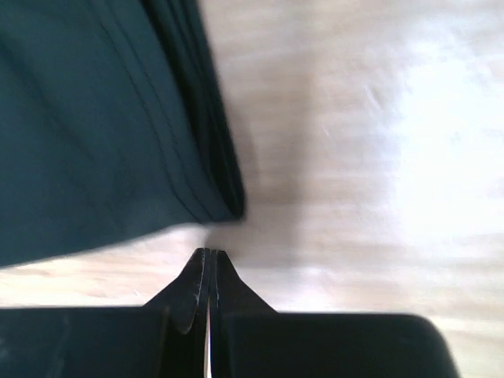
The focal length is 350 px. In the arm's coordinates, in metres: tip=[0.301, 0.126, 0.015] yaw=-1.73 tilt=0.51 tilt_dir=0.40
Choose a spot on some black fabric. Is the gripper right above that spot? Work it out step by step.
Black fabric: pixel (77, 134)
Going straight down, the gripper lands at: (211, 256)
Offset right in the picture ≈ -0.054 m
Offset up in the picture ≈ 0.049 m
Picture right, in the arm's axes = (cos(yaw), sin(yaw)) = (cos(-1.73), sin(-1.73)) = (-0.159, -0.987)
Picture up, in the arm's axes = (-sin(yaw), cos(yaw)) = (0.987, -0.159)
Move = offset right · picture right + offset up · picture up = -0.054 · (-0.159, -0.987) + 0.049 · (0.987, -0.159) = (0.057, 0.046) m
Goal = tip + move = (0.301, 0.126) + (0.057, 0.046) = (0.358, 0.172) m
Distance to move = √(0.057² + 0.046²) = 0.073 m
Lined up (within 0.02 m)? 0.073 ≥ 0.02, so no
